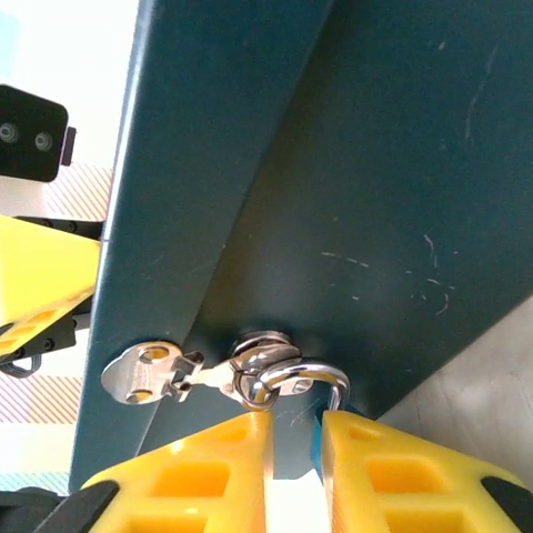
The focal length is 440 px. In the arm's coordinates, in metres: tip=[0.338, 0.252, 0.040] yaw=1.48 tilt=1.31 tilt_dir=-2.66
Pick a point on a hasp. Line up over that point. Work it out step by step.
Hasp: pixel (151, 372)
Where the gripper would land: (297, 432)
Error right in the image ≈ 0.006 m (as if seen from straight overhead; perspective puts the point's pixel left of the landing spot)
Error up in the image ≈ 0.008 m
Image right, in the arm's axes = (cos(yaw), sin(yaw)) = (cos(1.48), sin(1.48)) = (0.091, 0.996)
Image up, in the arm's axes = (-sin(yaw), cos(yaw)) = (-0.996, 0.091)
Move = error right · image right + error up · image up = 0.006 · (0.091, 0.996) + 0.008 · (-0.996, 0.091) = (-0.007, 0.007) m
Target = tip + move = (0.338, 0.252) + (-0.007, 0.007) = (0.331, 0.259) m
Length of the move = √((-0.007)² + 0.007²) = 0.010 m
Lined up before moving (within 0.02 m)? 0.010 < 0.02, so yes
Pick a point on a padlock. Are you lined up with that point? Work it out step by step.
Padlock: pixel (312, 370)
Where the gripper would land: (297, 432)
Error right in the image ≈ 0.012 m
Error up in the image ≈ 0.010 m
Image right, in the arm's axes = (cos(yaw), sin(yaw)) = (cos(1.48), sin(1.48)) = (0.091, 0.996)
Image up, in the arm's axes = (-sin(yaw), cos(yaw)) = (-0.996, 0.091)
Move = error right · image right + error up · image up = 0.012 · (0.091, 0.996) + 0.010 · (-0.996, 0.091) = (-0.009, 0.013) m
Target = tip + move = (0.338, 0.252) + (-0.009, 0.013) = (0.329, 0.265) m
Length of the move = √((-0.009)² + 0.013²) = 0.016 m
Lined up (within 0.02 m)? 0.016 < 0.02, so yes
